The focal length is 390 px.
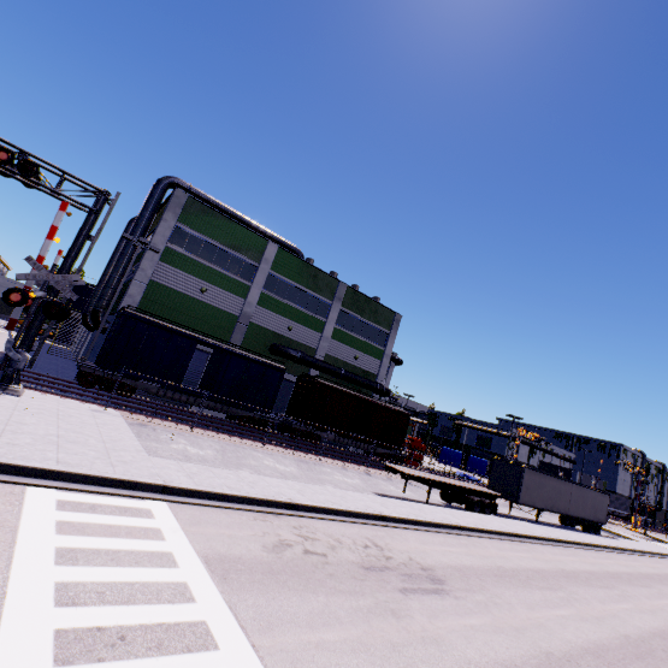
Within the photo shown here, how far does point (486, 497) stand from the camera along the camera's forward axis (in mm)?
26210

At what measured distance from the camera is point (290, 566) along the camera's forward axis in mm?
8489

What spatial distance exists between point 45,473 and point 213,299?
2252cm

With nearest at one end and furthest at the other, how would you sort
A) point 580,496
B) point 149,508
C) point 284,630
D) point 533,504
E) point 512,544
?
point 284,630 → point 149,508 → point 512,544 → point 533,504 → point 580,496

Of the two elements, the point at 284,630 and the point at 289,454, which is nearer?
the point at 284,630

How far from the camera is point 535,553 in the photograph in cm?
1794

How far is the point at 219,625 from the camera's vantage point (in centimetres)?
581

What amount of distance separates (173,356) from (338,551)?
17561mm

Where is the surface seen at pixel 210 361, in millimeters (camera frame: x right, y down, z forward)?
(-8873, 1928, 28258)

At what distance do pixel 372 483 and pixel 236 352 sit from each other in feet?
39.8

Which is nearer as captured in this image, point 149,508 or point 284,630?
point 284,630

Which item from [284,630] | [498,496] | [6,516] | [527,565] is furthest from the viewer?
[498,496]

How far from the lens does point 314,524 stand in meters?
12.0

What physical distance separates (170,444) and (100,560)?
38.1 feet

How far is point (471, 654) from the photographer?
281 inches

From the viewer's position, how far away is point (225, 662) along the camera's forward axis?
5.11m

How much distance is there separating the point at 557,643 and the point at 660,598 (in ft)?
41.7

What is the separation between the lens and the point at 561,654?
826 centimetres

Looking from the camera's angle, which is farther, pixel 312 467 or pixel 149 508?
pixel 312 467

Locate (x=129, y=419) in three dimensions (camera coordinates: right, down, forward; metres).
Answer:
(-9.57, 3.96, 18.71)

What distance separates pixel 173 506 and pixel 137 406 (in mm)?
13622

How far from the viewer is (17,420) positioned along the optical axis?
12.1m

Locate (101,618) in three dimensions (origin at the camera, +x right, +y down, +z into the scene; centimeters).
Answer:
(-296, 362, 524)
